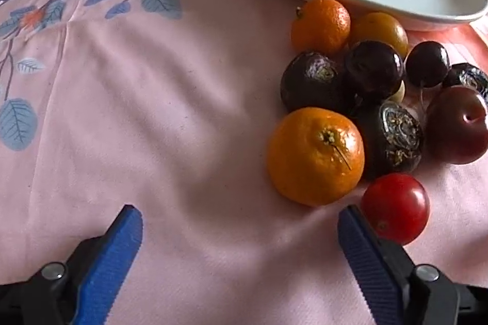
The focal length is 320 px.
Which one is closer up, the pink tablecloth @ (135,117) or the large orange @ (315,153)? the large orange
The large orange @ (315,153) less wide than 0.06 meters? yes
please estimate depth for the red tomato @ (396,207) 11.0 centimeters
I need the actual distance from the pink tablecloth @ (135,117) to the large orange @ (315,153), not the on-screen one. 9.3 centimeters
